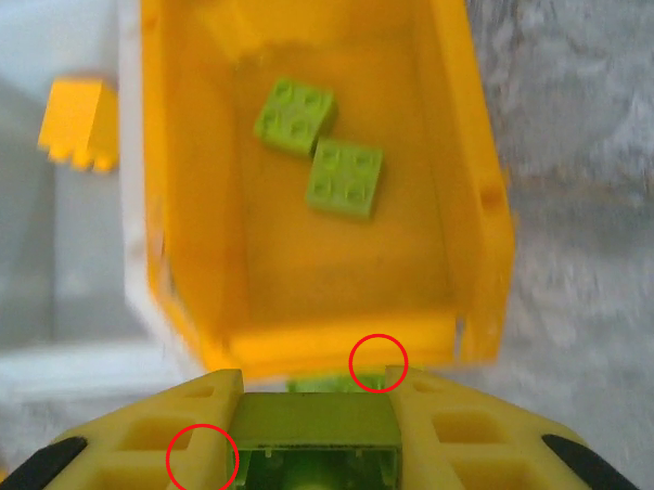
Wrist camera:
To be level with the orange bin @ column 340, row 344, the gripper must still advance 2.5 inches.
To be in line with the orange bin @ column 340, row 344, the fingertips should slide 0.5 inches to the right.
